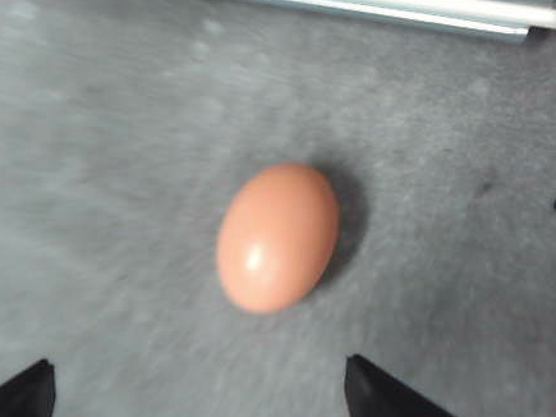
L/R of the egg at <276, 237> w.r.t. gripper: right
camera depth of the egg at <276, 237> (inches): 8.2
